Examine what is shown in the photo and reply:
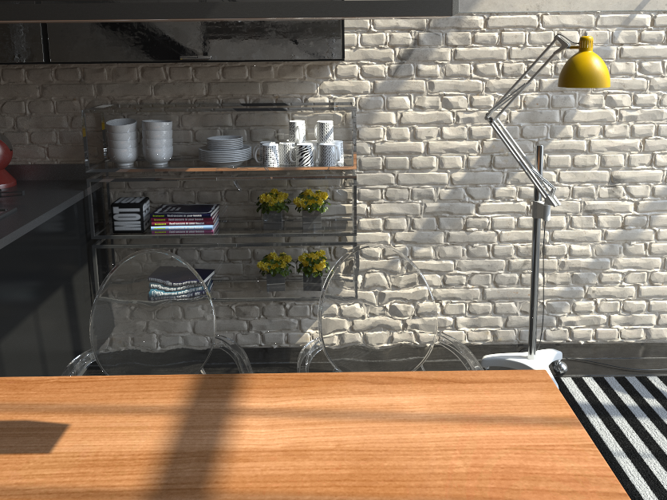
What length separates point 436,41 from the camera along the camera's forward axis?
3.37 metres

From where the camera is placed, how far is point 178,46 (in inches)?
118

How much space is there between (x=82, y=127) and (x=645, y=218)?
2810mm

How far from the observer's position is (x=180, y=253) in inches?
144

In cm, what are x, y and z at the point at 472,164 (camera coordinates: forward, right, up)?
(354, 70, 43)

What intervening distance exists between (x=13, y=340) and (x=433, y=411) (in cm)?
168

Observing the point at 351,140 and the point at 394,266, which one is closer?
the point at 394,266

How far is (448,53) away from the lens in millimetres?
3387

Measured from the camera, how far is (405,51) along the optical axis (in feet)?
11.1

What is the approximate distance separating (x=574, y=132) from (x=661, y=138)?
440 mm

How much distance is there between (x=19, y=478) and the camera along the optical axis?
4.82ft

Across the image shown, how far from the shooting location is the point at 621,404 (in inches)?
125

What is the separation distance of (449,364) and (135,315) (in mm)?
1883

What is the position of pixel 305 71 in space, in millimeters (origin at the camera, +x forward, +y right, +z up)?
(3411, -140, 878)

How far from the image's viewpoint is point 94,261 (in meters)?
3.37

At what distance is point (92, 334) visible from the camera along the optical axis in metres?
2.15

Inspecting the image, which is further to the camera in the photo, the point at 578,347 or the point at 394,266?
the point at 578,347

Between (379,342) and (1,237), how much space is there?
1.38m

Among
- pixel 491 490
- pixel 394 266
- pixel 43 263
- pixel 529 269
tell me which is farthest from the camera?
pixel 529 269

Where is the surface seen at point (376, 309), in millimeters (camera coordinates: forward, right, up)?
(2245, 134, -184)

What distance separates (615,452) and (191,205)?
2.19m

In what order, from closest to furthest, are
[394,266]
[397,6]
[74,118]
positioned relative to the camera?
[397,6]
[394,266]
[74,118]

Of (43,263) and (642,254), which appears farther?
(642,254)
